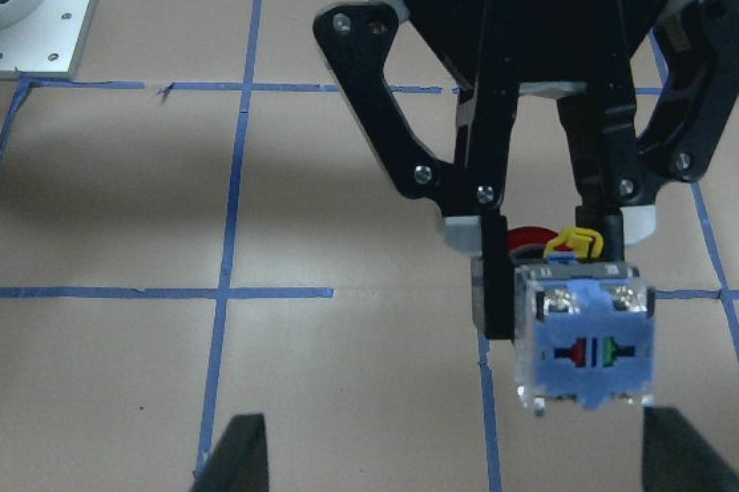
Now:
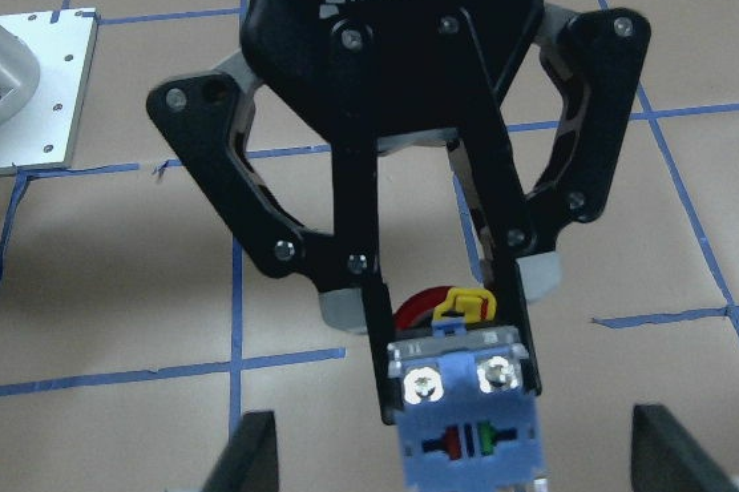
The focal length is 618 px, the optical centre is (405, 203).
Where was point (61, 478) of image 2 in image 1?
[38, 384]
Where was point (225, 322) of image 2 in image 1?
[216, 249]
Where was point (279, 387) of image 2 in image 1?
[265, 319]
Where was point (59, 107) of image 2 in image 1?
[67, 16]
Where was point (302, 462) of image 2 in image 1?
[279, 394]
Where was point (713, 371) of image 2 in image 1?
[698, 352]
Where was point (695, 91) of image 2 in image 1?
hidden
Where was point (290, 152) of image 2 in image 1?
[300, 88]
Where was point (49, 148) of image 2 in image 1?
[54, 57]
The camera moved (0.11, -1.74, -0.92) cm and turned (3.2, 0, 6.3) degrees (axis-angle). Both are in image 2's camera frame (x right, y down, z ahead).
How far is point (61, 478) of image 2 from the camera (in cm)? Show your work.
Match in image 1: (38, 384)
Lens distortion: small
Corrected for the turn = (38, 384) rotated by (-3.2, 0, -6.3) degrees = (55, 462)
Disparity in y = 462 - 478 = -16 px
Pixels from centre = 462 - 203 = 259 px
Depth = (focal length * move down - pixels from centre * move ahead) / disparity = (618 * (-1.74) - 259 * (-0.92)) / (-16) = (-1075.32 - (-238.28)) / (-16) = -837.04 / (-16) = 52.3 cm
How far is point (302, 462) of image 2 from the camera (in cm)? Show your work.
Match in image 1: (279, 394)
Lens distortion: small
Corrected for the turn = (279, 394) rotated by (-3.2, 0, -6.3) degrees = (301, 446)
Disparity in y = 446 - 462 = -16 px
Pixels from centre = 446 - 203 = 243 px
Depth = (focal length * move down - pixels from centre * move ahead) / disparity = (618 * (-1.74) - 243 * (-0.92)) / (-16) = (-1075.32 - (-223.56)) / (-16) = -851.76 / (-16) = 53.2 cm
